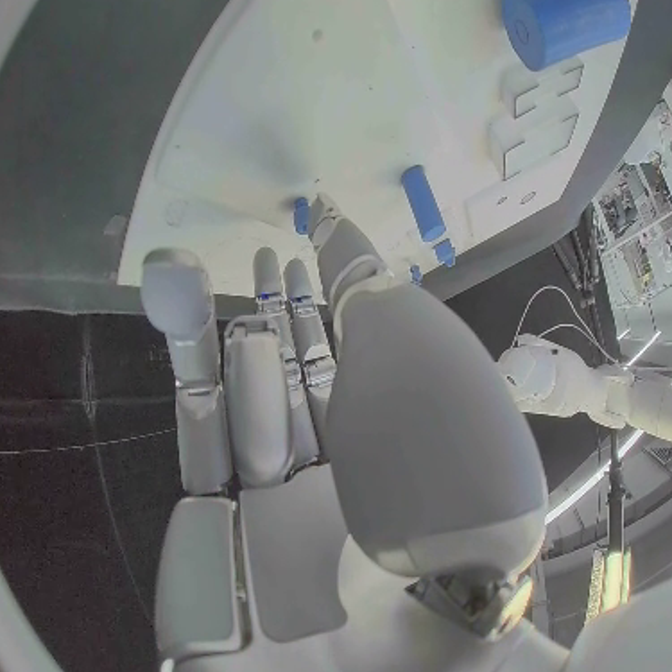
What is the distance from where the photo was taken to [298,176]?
0.131 metres

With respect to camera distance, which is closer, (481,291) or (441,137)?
(441,137)

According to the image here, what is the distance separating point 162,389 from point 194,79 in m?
0.770

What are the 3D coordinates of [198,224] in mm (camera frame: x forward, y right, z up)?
(146, -96, 59)

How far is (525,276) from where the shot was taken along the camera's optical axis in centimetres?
62.3

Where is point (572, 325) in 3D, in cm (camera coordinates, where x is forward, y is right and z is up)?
(55.3, 77.4, 1.5)

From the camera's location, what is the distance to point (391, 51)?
0.076 meters

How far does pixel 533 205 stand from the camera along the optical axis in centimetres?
24.6

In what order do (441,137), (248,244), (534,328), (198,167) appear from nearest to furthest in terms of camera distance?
(198,167) < (441,137) < (248,244) < (534,328)

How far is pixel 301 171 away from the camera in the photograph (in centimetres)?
12.8

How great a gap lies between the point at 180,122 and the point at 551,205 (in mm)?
465

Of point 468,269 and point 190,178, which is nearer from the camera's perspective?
point 190,178

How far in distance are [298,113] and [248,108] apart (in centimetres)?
2.4

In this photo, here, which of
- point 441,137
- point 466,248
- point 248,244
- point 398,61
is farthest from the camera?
point 466,248

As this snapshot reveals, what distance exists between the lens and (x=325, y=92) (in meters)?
0.090

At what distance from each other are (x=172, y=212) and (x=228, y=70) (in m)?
0.085

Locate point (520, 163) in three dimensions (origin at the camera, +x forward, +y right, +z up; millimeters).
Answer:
(134, 143, 108)

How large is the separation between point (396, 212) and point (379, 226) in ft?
0.070

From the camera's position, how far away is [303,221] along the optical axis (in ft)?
0.438

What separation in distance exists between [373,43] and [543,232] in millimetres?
553

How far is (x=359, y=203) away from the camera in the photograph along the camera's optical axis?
0.563 feet

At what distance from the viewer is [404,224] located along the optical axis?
0.221 m

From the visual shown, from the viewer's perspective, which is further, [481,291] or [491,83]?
[481,291]
